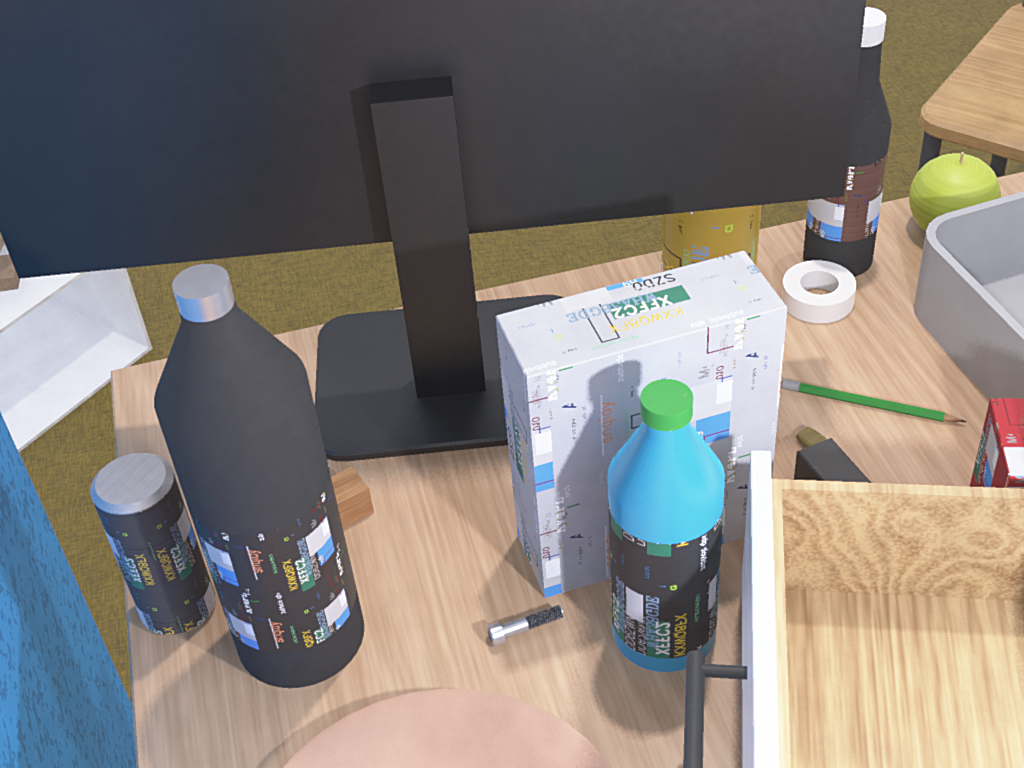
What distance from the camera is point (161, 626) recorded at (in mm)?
943

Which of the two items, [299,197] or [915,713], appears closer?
[915,713]

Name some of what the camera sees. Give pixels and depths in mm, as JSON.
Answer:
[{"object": "bolt", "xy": [522, 625], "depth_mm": 926}, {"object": "bottle", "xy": [665, 534], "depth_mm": 811}]

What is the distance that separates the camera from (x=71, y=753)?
115.2 centimetres

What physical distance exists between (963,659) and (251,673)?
464 millimetres

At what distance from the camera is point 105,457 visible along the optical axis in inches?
90.71

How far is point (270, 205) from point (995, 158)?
182.3 cm

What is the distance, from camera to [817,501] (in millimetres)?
863

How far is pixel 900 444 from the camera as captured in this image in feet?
3.410

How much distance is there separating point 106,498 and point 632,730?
363 mm

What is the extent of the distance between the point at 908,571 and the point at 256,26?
0.553m

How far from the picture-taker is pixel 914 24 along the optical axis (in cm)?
315.5

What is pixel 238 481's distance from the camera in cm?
77.9

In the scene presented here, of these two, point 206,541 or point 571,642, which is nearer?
point 206,541

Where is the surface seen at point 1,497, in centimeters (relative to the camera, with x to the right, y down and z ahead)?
(-41.1, 9.1, 111.2)

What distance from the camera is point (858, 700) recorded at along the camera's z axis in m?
0.859

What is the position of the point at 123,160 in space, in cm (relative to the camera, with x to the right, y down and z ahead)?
(-27.0, -15.6, 96.0)

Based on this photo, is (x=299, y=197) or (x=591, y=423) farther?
(x=299, y=197)
